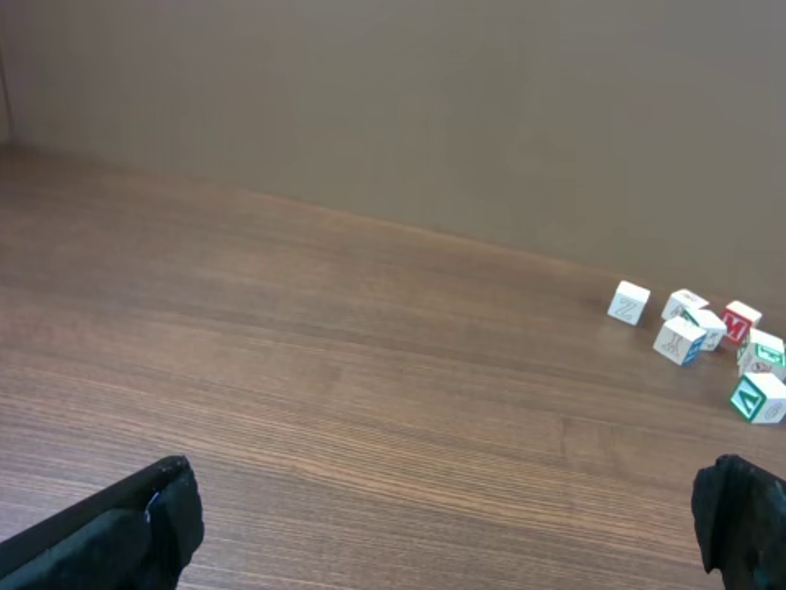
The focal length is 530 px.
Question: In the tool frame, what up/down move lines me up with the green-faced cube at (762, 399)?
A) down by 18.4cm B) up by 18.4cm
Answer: A

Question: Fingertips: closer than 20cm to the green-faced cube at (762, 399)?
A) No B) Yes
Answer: A

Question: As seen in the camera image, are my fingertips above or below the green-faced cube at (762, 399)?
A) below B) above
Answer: A

